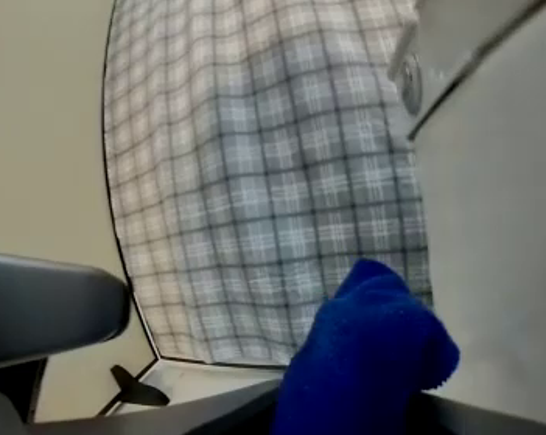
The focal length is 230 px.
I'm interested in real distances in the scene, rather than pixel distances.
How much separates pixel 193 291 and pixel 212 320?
0.074 meters

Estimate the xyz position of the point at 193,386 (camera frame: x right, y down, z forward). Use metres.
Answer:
(-0.208, 0.387, 0.473)

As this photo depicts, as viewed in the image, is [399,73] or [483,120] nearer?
[483,120]

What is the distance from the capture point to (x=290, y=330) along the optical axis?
0.386 meters

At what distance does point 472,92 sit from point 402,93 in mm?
110

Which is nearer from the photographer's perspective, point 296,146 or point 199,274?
point 296,146

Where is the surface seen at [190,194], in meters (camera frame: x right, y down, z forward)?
(-0.167, -0.047, 0.485)

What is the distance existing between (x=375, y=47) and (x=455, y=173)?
0.357 metres

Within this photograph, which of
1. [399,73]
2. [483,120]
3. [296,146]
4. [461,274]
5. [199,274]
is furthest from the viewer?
[199,274]

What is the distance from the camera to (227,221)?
43.3cm

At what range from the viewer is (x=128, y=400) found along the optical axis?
428 millimetres

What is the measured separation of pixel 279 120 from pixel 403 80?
0.272 metres

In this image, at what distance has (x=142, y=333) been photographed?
0.583 meters

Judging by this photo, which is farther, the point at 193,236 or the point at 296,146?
the point at 193,236

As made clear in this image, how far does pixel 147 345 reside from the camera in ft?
1.903

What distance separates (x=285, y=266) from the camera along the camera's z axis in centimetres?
39.4

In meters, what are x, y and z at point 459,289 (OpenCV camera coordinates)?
(0.129, 0.047, 0.125)

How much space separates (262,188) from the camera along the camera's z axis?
41.6 centimetres

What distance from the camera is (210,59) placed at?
44.4 cm

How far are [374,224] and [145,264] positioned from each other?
1.752 feet

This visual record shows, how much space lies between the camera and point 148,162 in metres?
0.539

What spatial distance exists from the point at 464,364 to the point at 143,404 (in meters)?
0.627

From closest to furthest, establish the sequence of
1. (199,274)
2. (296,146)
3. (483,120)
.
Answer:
(483,120) → (296,146) → (199,274)
